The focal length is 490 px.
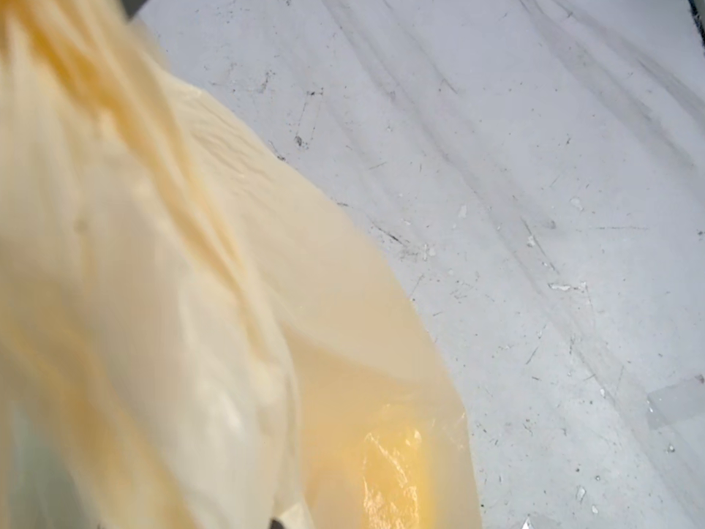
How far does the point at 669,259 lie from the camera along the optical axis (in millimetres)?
363

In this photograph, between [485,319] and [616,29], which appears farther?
[616,29]

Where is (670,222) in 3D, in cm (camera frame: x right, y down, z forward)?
(20.2, -2.5, 37.1)

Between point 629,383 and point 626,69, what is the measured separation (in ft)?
0.71

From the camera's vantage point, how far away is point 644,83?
1.334 feet

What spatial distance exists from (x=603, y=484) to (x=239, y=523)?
0.31 metres

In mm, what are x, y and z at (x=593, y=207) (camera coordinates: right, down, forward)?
(158, -36, 374)

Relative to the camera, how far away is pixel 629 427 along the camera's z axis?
328 mm

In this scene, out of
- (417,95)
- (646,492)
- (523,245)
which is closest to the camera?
(646,492)

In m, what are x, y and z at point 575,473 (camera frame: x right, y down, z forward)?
(0.126, 0.115, 0.318)

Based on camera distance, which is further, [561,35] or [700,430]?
[561,35]

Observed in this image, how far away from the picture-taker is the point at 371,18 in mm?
429

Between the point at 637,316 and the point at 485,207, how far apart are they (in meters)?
0.11

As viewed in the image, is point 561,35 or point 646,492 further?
point 561,35

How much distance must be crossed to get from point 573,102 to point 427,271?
0.541 feet

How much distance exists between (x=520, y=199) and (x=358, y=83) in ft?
0.49

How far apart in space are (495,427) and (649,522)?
0.09 metres

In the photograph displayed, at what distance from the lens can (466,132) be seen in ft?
1.29

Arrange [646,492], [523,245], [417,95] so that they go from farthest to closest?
[417,95] → [523,245] → [646,492]

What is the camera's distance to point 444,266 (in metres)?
0.36

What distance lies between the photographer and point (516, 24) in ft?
1.40

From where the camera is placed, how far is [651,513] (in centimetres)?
31.3

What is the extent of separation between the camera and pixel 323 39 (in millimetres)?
423
